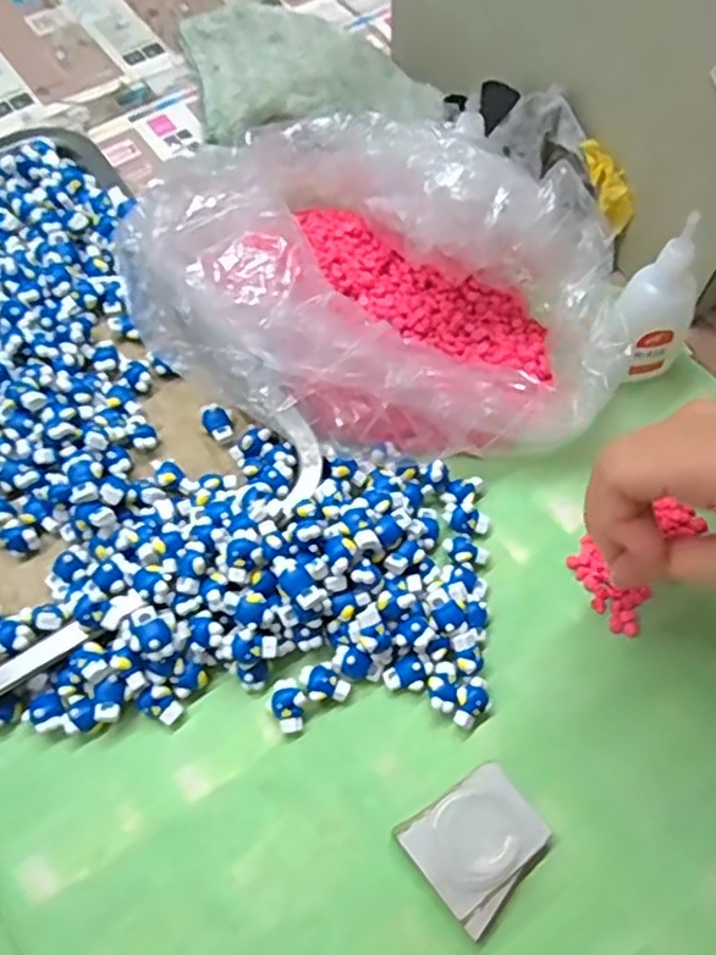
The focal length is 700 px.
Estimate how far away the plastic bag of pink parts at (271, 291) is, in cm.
35.0
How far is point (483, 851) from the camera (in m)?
0.274
